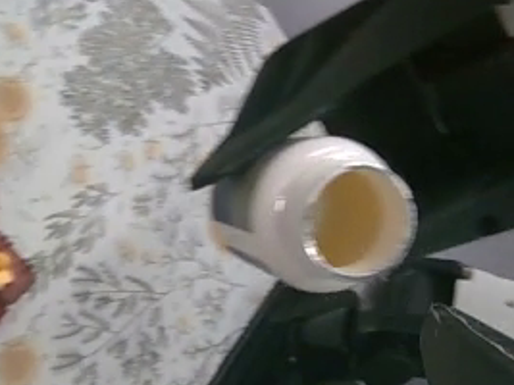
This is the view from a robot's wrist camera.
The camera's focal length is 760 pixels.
Edge to edge, the bottle at (322, 216) spans 2.1 inches.
The camera sees the bottle at (322, 216) at a depth of 9.1 inches.
